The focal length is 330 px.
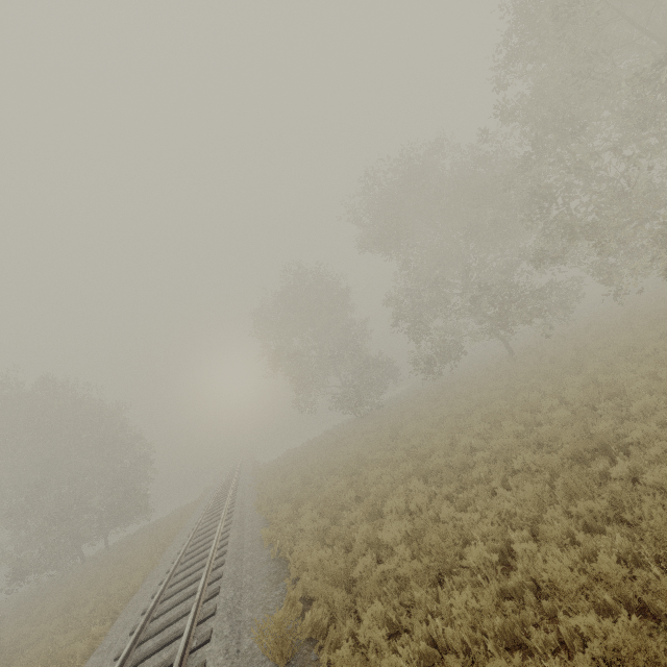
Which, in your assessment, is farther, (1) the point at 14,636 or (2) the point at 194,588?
(1) the point at 14,636

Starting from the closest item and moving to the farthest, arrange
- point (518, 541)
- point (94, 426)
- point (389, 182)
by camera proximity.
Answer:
point (518, 541)
point (389, 182)
point (94, 426)

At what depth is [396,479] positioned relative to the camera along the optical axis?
11.9m

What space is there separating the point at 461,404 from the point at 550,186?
10678 mm

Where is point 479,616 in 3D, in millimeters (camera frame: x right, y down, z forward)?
(2029, 3921, 4621)

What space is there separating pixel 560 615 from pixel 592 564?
81cm

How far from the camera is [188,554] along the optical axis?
1402 cm

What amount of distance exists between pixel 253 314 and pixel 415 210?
19.7 m

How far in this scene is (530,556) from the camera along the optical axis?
5402 mm

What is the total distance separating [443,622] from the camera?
502 centimetres

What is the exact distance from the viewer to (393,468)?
12.7m

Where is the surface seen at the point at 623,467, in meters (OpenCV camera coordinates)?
(5.28, 2.44, 6.07)

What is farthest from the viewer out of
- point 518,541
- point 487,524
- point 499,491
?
point 499,491

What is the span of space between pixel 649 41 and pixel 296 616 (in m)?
26.5

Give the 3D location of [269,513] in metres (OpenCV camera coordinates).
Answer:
(-2.77, 7.78, 14.43)

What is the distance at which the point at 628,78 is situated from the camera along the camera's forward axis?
11.7 metres

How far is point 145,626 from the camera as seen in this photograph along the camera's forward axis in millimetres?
8664

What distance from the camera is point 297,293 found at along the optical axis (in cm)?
3328

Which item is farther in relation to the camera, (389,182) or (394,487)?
(389,182)

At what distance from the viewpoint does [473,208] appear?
71.7 ft

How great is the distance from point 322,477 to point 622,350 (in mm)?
15148

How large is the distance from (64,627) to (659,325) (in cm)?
2714
